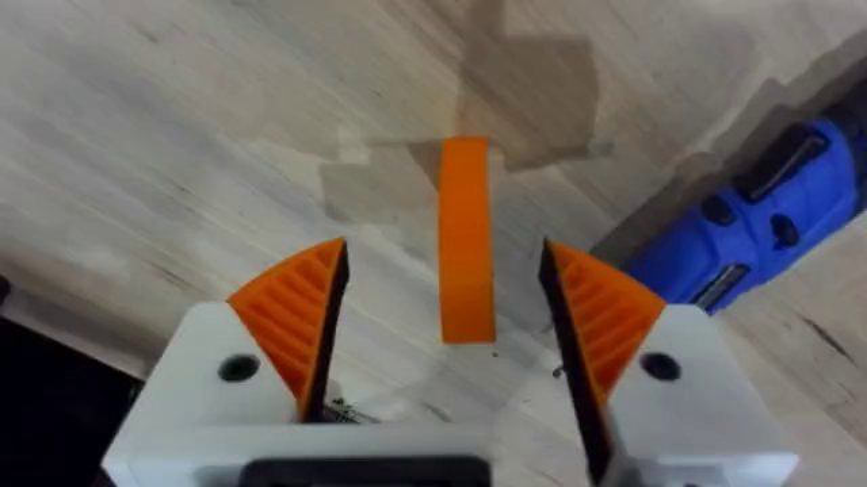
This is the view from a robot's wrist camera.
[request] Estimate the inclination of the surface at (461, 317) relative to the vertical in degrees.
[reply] 59
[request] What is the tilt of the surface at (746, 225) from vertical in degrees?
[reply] 57
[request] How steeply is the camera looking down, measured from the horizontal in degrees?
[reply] 52
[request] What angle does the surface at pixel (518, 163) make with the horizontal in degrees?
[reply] 0
